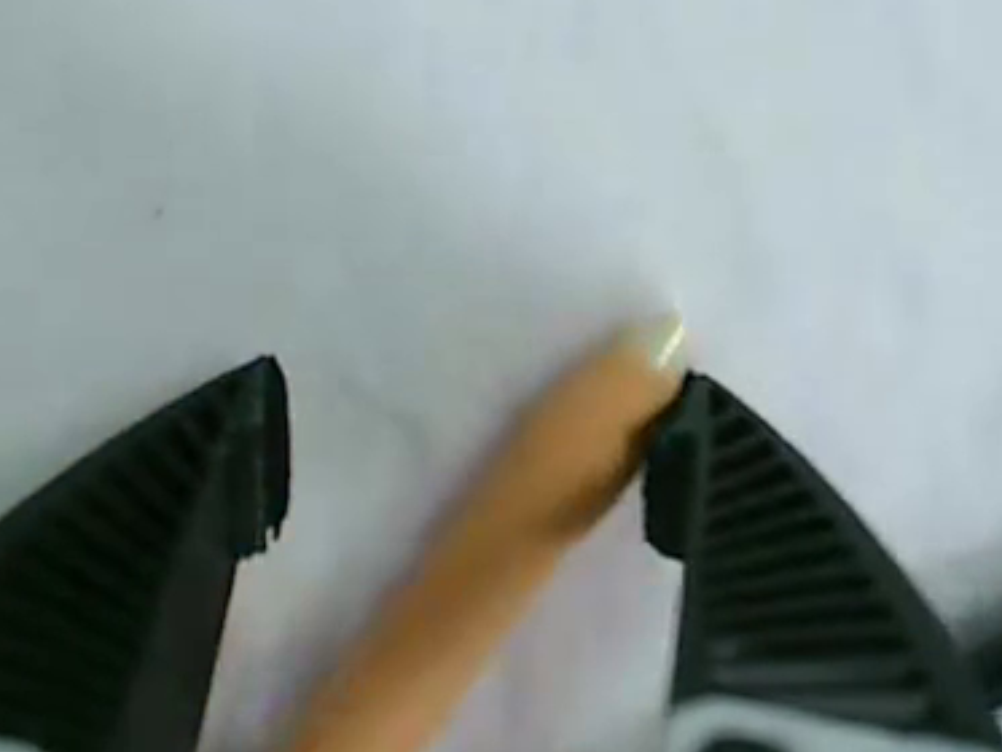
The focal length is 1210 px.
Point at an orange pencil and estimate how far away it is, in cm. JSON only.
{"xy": [474, 576], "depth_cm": 14.4}
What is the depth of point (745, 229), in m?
0.142
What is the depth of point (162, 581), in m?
0.100
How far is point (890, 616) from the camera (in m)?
0.093
